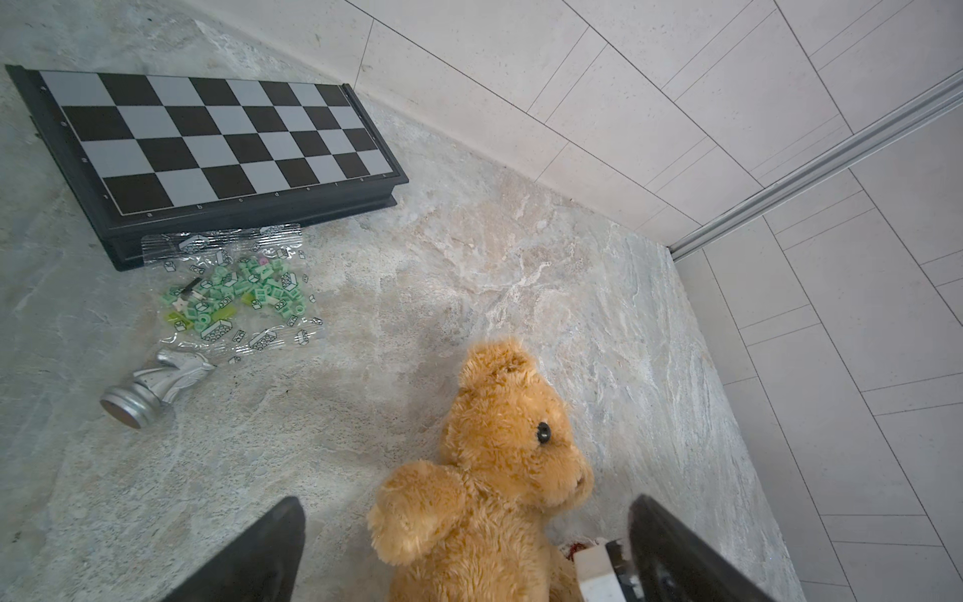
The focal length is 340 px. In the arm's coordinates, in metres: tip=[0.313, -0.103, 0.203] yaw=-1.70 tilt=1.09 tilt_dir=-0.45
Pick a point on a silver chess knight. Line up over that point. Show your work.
Silver chess knight: pixel (132, 402)
Where the gripper would land: (316, 527)
Error right in the picture ≈ -0.118 m
Error up in the picture ≈ 0.058 m
Picture right, in the arm's axes = (cos(yaw), sin(yaw)) = (cos(-1.70), sin(-1.70)) = (-0.129, -0.992)
Picture up, in the arm's axes = (-sin(yaw), cos(yaw)) = (0.992, -0.129)
Move = error right × picture right + error up × picture up = -0.118 × (-0.129, -0.992) + 0.058 × (0.992, -0.129) = (0.073, 0.110) m
New position = tip + move = (0.313, -0.103) + (0.073, 0.110) = (0.386, 0.007) m
Distance to move = √(0.073² + 0.110²) = 0.132 m
Already lined up (within 0.02 m)? 0.132 ≥ 0.02, so no
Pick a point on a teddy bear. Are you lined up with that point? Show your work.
Teddy bear: pixel (459, 515)
Where the gripper would land: (316, 527)
Error right in the picture ≈ 0.066 m
Error up in the picture ≈ 0.005 m
Picture right, in the arm's axes = (cos(yaw), sin(yaw)) = (cos(-1.70), sin(-1.70)) = (-0.129, -0.992)
Picture up, in the arm's axes = (-sin(yaw), cos(yaw)) = (0.992, -0.129)
Move = error right × picture right + error up × picture up = 0.066 × (-0.129, -0.992) + 0.005 × (0.992, -0.129) = (-0.004, -0.066) m
New position = tip + move = (0.313, -0.103) + (-0.004, -0.066) = (0.309, -0.169) m
Distance to move = √((-0.004)² + (-0.066)²) = 0.066 m
Lined up (within 0.02 m)? 0.066 ≥ 0.02, so no
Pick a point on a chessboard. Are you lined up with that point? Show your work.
Chessboard: pixel (178, 153)
Where the gripper would land: (316, 527)
Error right in the picture ≈ -0.152 m
Error up in the picture ≈ 0.222 m
Picture right, in the arm's axes = (cos(yaw), sin(yaw)) = (cos(-1.70), sin(-1.70)) = (-0.129, -0.992)
Picture up, in the arm's axes = (-sin(yaw), cos(yaw)) = (0.992, -0.129)
Move = error right × picture right + error up × picture up = -0.152 × (-0.129, -0.992) + 0.222 × (0.992, -0.129) = (0.240, 0.122) m
New position = tip + move = (0.313, -0.103) + (0.240, 0.122) = (0.553, 0.019) m
Distance to move = √(0.240² + 0.122²) = 0.269 m
Lined up (within 0.02 m)? 0.269 ≥ 0.02, so no
